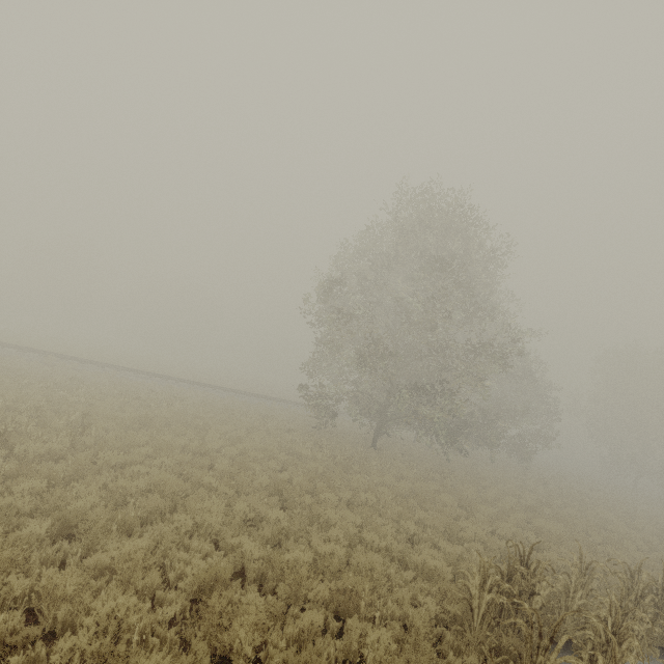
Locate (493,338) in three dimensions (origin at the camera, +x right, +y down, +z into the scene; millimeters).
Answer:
(9294, 388, 19125)

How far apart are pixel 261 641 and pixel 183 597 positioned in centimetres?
157

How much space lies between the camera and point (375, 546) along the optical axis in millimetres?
8523

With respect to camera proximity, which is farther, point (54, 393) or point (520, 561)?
point (54, 393)

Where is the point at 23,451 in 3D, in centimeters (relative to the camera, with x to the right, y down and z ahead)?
(-805, 313, 866)

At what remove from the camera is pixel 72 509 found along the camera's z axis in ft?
22.3

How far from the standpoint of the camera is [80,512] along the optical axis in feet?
21.6

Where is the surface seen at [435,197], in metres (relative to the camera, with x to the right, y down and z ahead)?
(5.91, -7.69, 19.00)

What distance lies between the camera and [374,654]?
5.14 meters

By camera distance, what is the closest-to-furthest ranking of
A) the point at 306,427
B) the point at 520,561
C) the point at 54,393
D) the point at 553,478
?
the point at 520,561 → the point at 54,393 → the point at 306,427 → the point at 553,478

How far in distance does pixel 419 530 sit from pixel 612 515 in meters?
17.8

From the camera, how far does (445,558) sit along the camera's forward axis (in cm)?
883

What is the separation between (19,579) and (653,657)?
505 inches

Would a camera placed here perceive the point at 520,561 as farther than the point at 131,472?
No

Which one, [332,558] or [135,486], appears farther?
[135,486]

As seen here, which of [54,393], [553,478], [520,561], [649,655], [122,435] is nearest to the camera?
[520,561]

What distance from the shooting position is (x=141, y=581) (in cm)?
537

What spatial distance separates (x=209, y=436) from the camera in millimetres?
14609

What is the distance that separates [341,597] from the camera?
6309 mm
